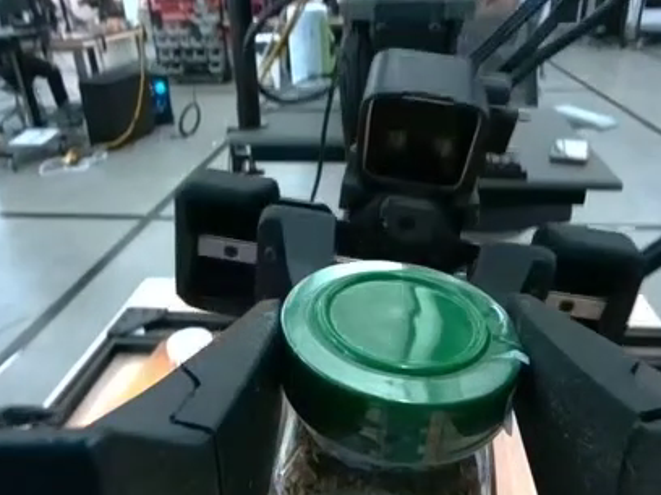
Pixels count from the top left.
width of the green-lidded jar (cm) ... 4
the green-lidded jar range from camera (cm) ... 9
